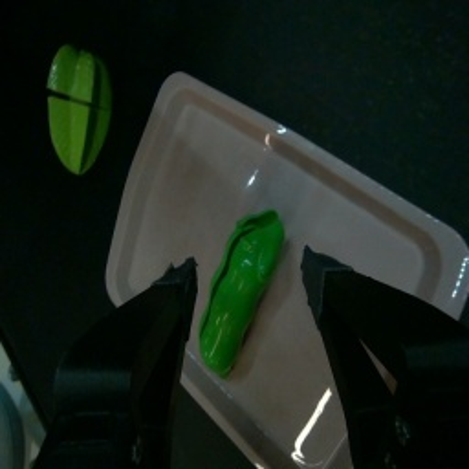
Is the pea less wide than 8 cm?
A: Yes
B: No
A
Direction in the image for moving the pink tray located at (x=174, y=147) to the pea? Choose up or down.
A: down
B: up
A
